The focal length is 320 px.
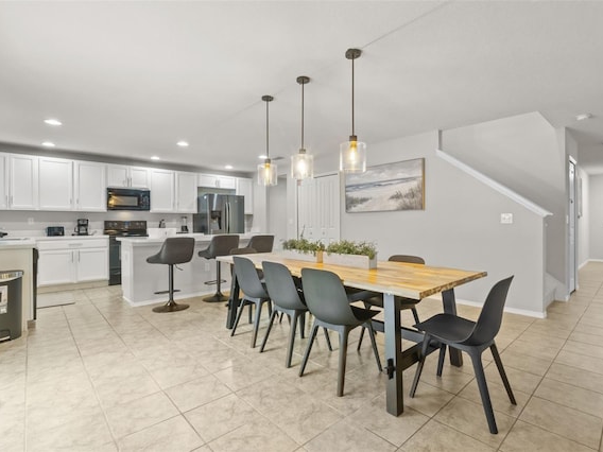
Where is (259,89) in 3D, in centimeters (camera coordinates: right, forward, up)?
(-41, 316, 134)

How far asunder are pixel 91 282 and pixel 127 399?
171 inches

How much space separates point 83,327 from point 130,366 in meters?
1.41

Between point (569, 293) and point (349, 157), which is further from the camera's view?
point (569, 293)

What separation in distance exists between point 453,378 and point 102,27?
135 inches

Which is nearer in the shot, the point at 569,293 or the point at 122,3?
the point at 122,3

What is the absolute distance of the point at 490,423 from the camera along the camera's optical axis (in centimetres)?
171

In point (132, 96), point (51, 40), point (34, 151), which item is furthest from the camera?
point (34, 151)

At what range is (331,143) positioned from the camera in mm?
5290

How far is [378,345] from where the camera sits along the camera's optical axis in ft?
9.68

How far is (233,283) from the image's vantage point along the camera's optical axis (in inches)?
134

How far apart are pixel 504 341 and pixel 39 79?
4905mm

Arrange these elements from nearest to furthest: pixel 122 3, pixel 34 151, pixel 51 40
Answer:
pixel 122 3
pixel 51 40
pixel 34 151

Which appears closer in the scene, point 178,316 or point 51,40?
point 51,40

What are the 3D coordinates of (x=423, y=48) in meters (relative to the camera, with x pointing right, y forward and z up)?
(0.92, 2.42, 1.34)

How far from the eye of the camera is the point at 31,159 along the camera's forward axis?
5352mm

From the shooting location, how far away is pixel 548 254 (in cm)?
457

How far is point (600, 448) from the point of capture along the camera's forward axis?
1604 millimetres

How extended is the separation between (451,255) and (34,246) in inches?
198

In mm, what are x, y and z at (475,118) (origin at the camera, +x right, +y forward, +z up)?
(2180, 4024, 1352)

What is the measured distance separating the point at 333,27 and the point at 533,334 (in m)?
3.37

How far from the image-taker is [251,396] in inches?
82.3

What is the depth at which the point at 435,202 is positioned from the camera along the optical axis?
4608mm
